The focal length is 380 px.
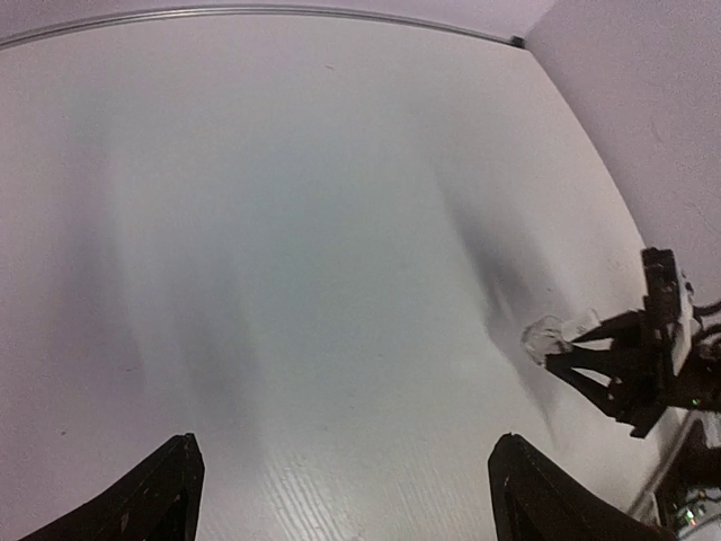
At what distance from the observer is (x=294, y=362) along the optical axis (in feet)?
0.83

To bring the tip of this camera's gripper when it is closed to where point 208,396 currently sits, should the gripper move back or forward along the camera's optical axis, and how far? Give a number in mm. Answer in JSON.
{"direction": "forward", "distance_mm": 130}

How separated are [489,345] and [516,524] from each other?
254mm

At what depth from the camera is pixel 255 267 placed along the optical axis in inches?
10.48

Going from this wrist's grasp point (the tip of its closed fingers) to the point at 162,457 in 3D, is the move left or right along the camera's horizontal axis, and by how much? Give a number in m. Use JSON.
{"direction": "left", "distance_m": 0.045}

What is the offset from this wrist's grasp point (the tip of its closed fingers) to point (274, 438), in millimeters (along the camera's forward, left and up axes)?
(134, 50, -62)

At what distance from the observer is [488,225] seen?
1.210ft

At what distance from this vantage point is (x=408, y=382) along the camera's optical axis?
0.908 ft

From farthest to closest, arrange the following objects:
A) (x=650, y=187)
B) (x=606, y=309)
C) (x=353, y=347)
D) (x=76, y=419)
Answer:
(x=650, y=187) → (x=606, y=309) → (x=353, y=347) → (x=76, y=419)

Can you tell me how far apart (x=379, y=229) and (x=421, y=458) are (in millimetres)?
185

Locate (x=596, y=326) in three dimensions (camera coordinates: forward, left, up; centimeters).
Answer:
(27.3, -20.5, -5.2)

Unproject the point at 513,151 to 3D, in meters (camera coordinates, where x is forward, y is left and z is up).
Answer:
(0.438, -0.203, 0.140)

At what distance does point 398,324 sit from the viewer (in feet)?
0.96

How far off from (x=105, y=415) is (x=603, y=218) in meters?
0.62

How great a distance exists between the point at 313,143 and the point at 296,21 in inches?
7.47

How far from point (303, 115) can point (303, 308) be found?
0.18 meters

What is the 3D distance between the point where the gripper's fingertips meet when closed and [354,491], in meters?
0.17

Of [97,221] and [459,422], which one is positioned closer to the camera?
[97,221]

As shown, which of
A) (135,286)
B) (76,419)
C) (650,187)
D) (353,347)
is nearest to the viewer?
(76,419)

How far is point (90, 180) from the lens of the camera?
0.24 m

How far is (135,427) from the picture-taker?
198 mm

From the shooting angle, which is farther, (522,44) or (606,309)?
(522,44)

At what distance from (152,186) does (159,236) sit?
0.137 ft

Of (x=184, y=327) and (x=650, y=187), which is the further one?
(x=650, y=187)

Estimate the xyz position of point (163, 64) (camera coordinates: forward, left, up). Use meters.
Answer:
(0.300, 0.176, 0.187)

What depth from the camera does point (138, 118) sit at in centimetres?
27.2

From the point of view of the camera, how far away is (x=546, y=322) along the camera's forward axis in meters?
0.31
